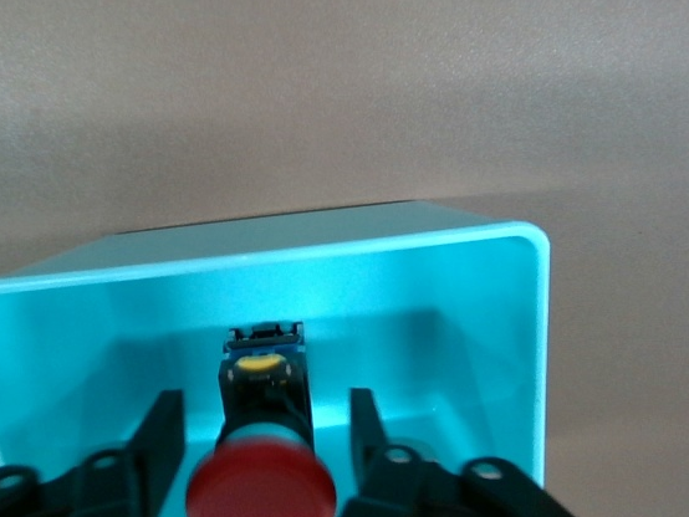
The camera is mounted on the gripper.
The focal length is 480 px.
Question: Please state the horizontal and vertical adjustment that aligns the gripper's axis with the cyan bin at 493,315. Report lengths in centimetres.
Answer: right by 6.7 cm, up by 4.0 cm

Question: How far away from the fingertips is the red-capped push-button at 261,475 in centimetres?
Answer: 5.3 cm

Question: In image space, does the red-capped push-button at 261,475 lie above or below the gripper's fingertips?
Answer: below

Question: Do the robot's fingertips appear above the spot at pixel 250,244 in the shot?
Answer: no

